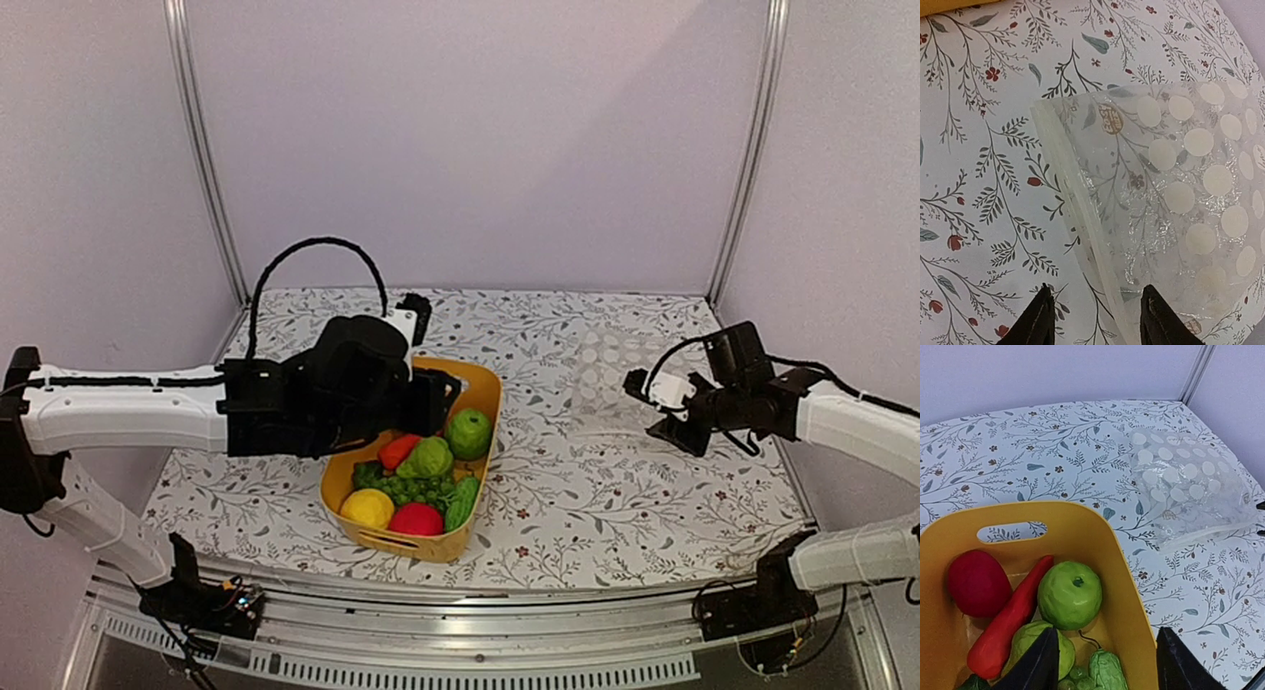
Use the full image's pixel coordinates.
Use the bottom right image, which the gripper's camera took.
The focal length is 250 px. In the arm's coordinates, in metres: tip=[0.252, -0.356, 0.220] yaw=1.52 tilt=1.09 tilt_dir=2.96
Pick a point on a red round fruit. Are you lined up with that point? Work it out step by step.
Red round fruit: pixel (978, 582)
Going straight down, the gripper lands at: (1071, 655)
Error right in the image ≈ -0.100 m
Error up in the image ≈ 0.060 m
Image right, in the arm's axes = (cos(yaw), sin(yaw)) = (cos(1.52), sin(1.52)) = (0.051, 0.999)
Image up, in the arm's axes = (-sin(yaw), cos(yaw)) = (-0.999, 0.051)
Move = error right × image right + error up × image up = -0.100 × (0.051, 0.999) + 0.060 × (-0.999, 0.051) = (-0.065, -0.097) m
New position = tip + move = (0.252, -0.356) + (-0.065, -0.097) = (0.187, -0.453) m
Distance to move = √((-0.065)² + (-0.097)²) = 0.117 m
Lined up (within 0.02 m)? 0.117 ≥ 0.02, so no
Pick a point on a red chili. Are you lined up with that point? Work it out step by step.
Red chili: pixel (1013, 614)
Going straight down, the gripper lands at: (1071, 655)
Error right in the image ≈ -0.065 m
Error up in the image ≈ 0.040 m
Image right, in the arm's axes = (cos(yaw), sin(yaw)) = (cos(1.52), sin(1.52)) = (0.051, 0.999)
Image up, in the arm's axes = (-sin(yaw), cos(yaw)) = (-0.999, 0.051)
Move = error right × image right + error up × image up = -0.065 × (0.051, 0.999) + 0.040 × (-0.999, 0.051) = (-0.043, -0.063) m
New position = tip + move = (0.252, -0.356) + (-0.043, -0.063) = (0.209, -0.419) m
Distance to move = √((-0.043)² + (-0.063)²) = 0.076 m
Lined up (within 0.02 m)? 0.076 ≥ 0.02, so no
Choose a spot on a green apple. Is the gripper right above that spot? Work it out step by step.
Green apple: pixel (1069, 594)
Going straight down, the gripper lands at: (1071, 655)
Error right in the image ≈ -0.006 m
Error up in the image ≈ 0.062 m
Image right, in the arm's axes = (cos(yaw), sin(yaw)) = (cos(1.52), sin(1.52)) = (0.051, 0.999)
Image up, in the arm's axes = (-sin(yaw), cos(yaw)) = (-0.999, 0.051)
Move = error right × image right + error up × image up = -0.006 × (0.051, 0.999) + 0.062 × (-0.999, 0.051) = (-0.062, -0.003) m
New position = tip + move = (0.252, -0.356) + (-0.062, -0.003) = (0.190, -0.359) m
Distance to move = √((-0.062)² + (-0.003)²) = 0.062 m
Lined up (within 0.02 m)? 0.062 ≥ 0.02, so no
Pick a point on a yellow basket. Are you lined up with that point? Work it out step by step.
Yellow basket: pixel (1095, 539)
Going straight down, the gripper lands at: (1071, 655)
Error right in the image ≈ 0.017 m
Error up in the image ≈ 0.122 m
Image right, in the arm's axes = (cos(yaw), sin(yaw)) = (cos(1.52), sin(1.52)) = (0.051, 0.999)
Image up, in the arm's axes = (-sin(yaw), cos(yaw)) = (-0.999, 0.051)
Move = error right × image right + error up × image up = 0.017 × (0.051, 0.999) + 0.122 × (-0.999, 0.051) = (-0.121, 0.023) m
New position = tip + move = (0.252, -0.356) + (-0.121, 0.023) = (0.131, -0.333) m
Distance to move = √((-0.121)² + 0.023²) = 0.123 m
Lined up (within 0.02 m)? 0.123 ≥ 0.02, so no
